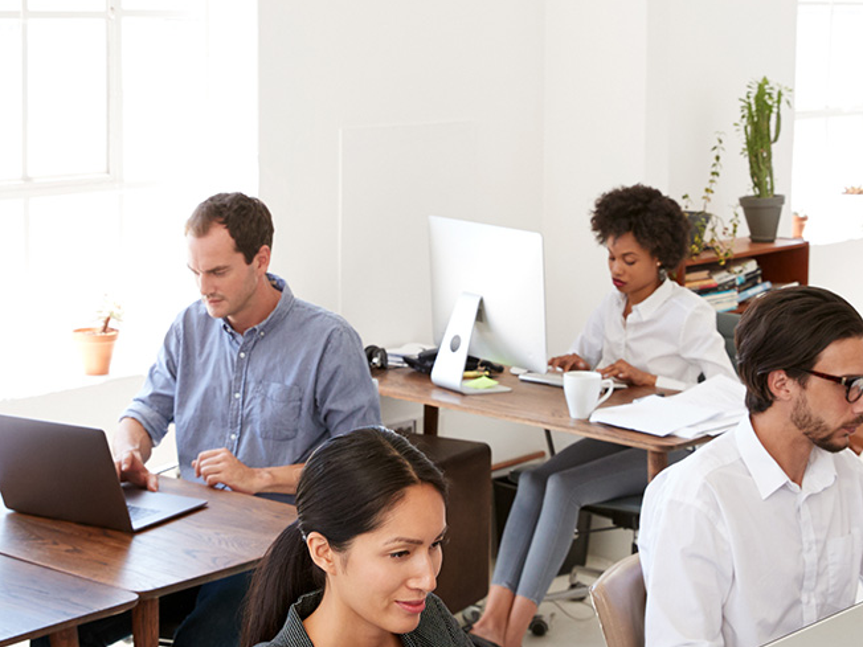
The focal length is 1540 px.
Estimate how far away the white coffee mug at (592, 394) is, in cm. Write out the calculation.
Opposite edges: (562, 383), (617, 384)
Physical size ≈ 14.4 cm
Apparent size = √((617 − 562)² + (384 − 383)²) = 55 px
Depth = focal length × physical size ÷ apparent size = 1540 × 14.4 ÷ 55 = 403.2 cm
